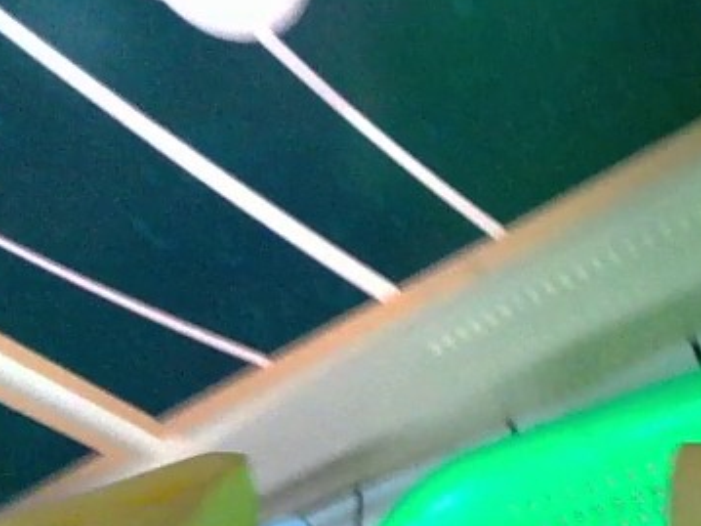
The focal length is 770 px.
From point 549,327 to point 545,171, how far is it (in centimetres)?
8.4

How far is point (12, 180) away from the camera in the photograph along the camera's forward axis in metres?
0.289

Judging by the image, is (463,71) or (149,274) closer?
(463,71)

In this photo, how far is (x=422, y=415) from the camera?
381 mm

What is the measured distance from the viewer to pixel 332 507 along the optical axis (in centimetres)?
43.9

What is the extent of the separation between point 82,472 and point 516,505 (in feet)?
0.854

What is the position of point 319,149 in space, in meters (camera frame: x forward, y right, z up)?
(0.274, -0.011, 0.040)

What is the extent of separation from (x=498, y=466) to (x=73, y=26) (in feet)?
0.639

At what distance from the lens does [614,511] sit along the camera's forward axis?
0.824 ft

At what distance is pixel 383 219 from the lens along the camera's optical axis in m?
0.297

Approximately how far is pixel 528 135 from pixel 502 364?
0.125 metres

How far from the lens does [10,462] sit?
423 millimetres

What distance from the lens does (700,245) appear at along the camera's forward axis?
0.965 ft

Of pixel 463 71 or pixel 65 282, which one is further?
pixel 65 282

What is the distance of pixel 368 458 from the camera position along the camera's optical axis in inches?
16.29

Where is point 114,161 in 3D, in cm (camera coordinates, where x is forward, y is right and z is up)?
(28.1, -8.3, 3.6)

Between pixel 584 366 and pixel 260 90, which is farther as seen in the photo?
pixel 584 366

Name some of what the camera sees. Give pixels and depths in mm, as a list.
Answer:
- basket (598, 513): 253 mm
